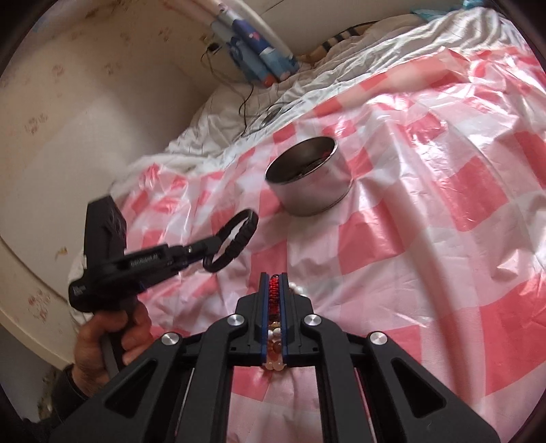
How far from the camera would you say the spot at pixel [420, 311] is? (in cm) 9.8 centimetres
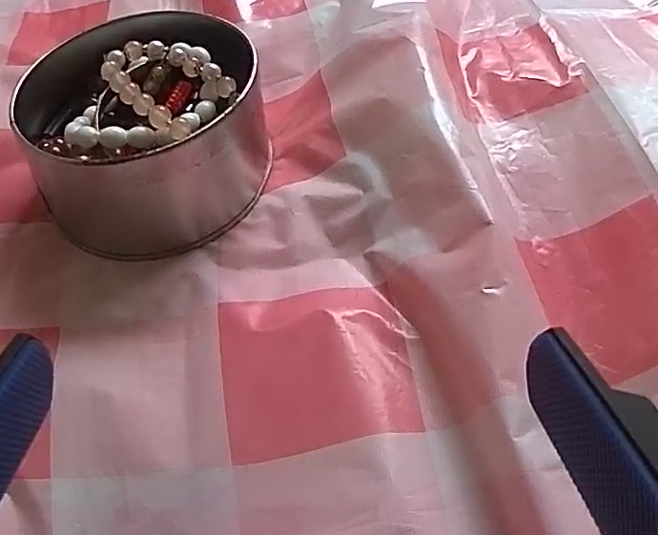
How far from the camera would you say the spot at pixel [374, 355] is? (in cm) 17.4 centimetres
